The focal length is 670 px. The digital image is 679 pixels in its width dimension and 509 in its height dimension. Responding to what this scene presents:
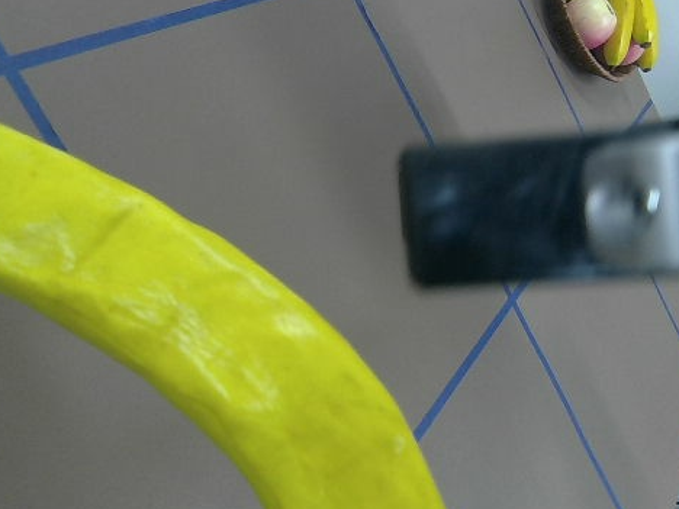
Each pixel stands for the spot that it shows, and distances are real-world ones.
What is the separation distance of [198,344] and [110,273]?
0.023 meters

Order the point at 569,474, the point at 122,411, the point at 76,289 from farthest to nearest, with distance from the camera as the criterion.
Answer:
the point at 569,474 → the point at 122,411 → the point at 76,289

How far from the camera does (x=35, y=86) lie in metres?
0.417

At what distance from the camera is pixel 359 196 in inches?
24.28

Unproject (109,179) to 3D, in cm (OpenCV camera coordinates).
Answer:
(-5.2, -1.7, 15.0)

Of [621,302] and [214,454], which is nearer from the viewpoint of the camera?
[214,454]

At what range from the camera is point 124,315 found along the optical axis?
0.139 metres

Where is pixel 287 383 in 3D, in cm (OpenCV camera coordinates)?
(-1.1, 2.7, 14.3)

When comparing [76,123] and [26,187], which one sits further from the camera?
[76,123]

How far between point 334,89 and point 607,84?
0.738 meters

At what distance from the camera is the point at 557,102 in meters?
1.003

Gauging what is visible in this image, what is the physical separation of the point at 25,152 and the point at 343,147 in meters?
0.484

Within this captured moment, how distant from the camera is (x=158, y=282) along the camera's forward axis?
0.465 feet

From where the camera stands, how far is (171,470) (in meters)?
0.420

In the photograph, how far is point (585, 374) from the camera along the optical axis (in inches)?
33.17

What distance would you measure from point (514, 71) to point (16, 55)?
2.248ft

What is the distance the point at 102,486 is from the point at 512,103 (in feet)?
2.325

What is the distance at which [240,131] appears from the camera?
532mm

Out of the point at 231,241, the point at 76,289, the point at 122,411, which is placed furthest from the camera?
the point at 231,241

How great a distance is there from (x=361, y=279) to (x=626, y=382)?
518mm

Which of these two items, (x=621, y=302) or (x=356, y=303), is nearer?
(x=356, y=303)

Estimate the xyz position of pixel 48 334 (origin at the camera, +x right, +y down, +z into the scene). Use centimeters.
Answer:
(-16.7, 4.6, 38.6)

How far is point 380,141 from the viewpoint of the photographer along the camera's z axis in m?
0.662
